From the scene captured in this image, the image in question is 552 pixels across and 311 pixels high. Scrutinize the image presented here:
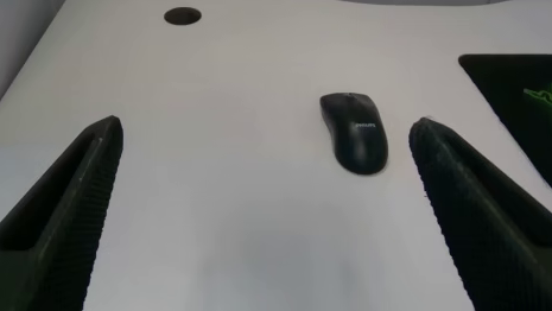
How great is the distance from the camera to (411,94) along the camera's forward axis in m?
0.497

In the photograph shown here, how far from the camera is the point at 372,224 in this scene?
0.357m

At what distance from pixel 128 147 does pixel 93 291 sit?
0.154 meters

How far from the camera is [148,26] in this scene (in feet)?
1.827

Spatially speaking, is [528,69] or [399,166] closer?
[399,166]

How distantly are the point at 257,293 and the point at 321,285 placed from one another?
52 millimetres

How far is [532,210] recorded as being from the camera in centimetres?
8.8

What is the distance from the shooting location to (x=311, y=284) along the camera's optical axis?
312 millimetres

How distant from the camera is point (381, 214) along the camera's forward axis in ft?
1.204

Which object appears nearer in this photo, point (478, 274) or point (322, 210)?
point (478, 274)

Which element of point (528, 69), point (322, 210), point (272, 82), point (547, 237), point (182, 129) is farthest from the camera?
point (528, 69)

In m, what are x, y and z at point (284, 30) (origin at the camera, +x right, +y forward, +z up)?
(0.012, 0.581, 0.190)

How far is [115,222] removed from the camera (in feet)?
1.082

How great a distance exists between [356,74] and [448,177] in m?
0.432

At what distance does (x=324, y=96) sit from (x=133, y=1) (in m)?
0.385

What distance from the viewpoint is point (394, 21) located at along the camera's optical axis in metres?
0.623

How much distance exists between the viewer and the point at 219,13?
23.70 inches

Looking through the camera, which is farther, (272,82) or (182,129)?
(272,82)

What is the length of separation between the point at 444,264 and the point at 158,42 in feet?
1.453

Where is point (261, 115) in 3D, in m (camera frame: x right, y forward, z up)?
(-0.017, 0.443, 0.046)

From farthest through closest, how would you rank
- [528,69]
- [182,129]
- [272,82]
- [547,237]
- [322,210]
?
[528,69] → [272,82] → [182,129] → [322,210] → [547,237]

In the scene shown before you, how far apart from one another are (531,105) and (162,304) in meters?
0.485

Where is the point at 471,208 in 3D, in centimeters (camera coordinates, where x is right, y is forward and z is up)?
(4.5, 9.4, -1.2)
